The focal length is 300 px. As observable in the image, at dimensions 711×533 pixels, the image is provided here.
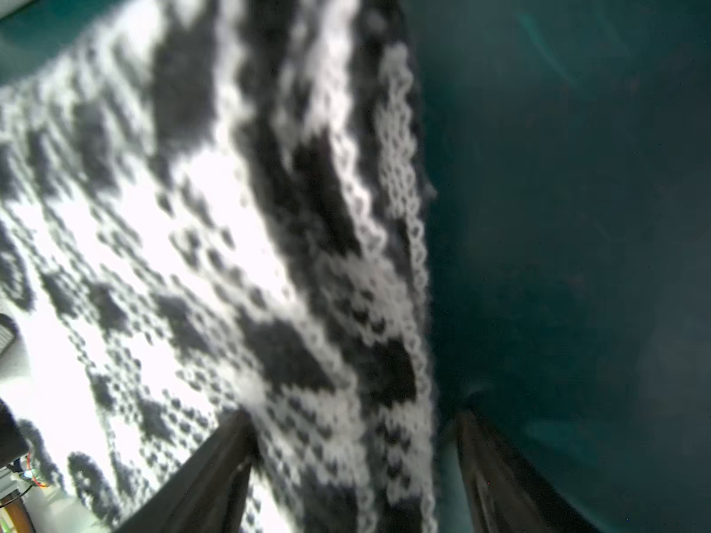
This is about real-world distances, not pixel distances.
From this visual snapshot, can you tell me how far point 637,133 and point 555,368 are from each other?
0.05m

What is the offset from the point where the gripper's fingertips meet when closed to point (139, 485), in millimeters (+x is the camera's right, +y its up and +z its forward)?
(-111, -54, 53)

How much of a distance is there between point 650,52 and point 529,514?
0.09 meters

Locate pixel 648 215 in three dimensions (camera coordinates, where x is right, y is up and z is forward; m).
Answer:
(0.062, 0.010, 0.066)

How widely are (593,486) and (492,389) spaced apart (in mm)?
33

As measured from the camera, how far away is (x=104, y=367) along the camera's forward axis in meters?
0.13

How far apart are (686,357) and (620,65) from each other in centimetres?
6.0

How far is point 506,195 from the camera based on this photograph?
0.08m

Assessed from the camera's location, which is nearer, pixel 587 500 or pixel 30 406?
pixel 587 500

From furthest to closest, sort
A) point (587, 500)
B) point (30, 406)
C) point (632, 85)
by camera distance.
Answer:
point (30, 406)
point (587, 500)
point (632, 85)

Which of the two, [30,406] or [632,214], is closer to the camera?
[632,214]

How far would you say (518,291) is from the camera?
80 millimetres

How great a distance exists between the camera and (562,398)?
0.08 meters

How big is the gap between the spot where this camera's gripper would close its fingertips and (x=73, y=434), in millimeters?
201

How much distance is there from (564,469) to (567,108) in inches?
3.42

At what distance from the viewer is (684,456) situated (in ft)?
0.24

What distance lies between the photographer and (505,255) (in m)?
0.08

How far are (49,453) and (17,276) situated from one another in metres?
0.17

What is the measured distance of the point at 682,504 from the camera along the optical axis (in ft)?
0.25

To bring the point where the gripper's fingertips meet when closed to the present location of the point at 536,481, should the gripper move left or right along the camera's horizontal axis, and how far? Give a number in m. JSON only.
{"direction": "right", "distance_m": 0.039}

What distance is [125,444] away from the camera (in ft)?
0.47

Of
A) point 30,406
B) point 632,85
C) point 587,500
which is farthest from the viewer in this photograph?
point 30,406

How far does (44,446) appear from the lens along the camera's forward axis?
0.715 feet

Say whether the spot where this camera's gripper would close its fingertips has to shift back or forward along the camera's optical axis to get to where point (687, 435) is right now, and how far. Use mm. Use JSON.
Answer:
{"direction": "back", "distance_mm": 23}

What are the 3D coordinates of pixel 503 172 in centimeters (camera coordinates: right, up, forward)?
(3.6, 2.2, 7.6)

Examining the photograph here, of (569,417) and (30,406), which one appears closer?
(569,417)

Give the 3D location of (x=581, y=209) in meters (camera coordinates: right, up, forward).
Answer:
(0.051, 0.012, 0.071)
